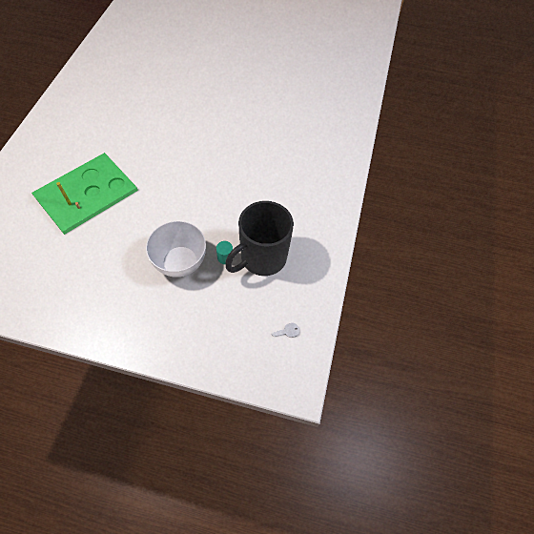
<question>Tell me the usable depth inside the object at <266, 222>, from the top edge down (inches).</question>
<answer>3.8 inches</answer>
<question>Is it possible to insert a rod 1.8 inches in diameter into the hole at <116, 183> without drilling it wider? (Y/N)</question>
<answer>N</answer>
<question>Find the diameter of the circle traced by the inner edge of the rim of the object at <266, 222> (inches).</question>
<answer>3.0 inches</answer>
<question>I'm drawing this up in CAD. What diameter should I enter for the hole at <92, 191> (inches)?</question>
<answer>1.1 inches</answer>
